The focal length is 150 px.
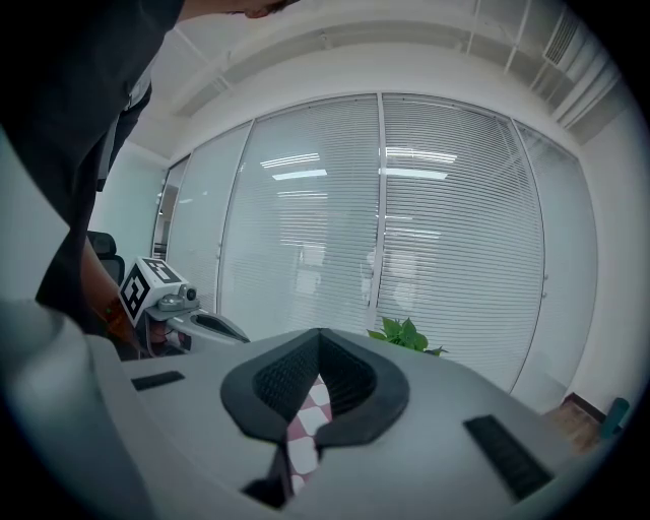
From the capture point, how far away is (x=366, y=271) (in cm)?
74.1

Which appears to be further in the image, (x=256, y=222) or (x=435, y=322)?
(x=256, y=222)

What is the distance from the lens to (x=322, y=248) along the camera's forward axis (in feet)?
2.664

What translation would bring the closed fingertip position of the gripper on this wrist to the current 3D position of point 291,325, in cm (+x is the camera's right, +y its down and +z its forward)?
(-17.5, 34.2, 73.8)

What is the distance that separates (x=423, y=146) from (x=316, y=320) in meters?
1.143

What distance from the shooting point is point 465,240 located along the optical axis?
0.593 metres

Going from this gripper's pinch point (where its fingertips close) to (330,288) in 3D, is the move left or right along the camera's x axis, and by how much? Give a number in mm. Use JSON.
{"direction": "right", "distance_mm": 44}

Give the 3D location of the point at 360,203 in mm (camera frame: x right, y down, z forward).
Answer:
(190, -281, 763)

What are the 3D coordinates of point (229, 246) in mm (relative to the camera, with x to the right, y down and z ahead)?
(-685, -83, 1018)

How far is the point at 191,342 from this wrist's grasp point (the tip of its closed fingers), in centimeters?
14.7

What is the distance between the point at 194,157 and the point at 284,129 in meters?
1.334

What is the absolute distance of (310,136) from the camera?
874 mm

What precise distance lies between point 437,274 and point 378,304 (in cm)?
31.8

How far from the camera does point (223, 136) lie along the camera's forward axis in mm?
1172

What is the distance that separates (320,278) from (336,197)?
0.447m

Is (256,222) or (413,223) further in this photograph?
(256,222)

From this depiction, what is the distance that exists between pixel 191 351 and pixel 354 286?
0.700m

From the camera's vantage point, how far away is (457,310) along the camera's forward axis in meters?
0.588

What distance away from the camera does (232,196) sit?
1.041 m

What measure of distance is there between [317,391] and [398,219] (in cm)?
79.7

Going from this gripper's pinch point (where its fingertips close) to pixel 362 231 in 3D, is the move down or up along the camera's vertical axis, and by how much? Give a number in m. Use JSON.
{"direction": "up", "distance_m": 0.187}

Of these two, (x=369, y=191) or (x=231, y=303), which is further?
(x=231, y=303)

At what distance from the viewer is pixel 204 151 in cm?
125.9

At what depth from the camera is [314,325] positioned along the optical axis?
0.806m

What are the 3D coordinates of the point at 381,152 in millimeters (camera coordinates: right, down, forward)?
(323, -584, 732)
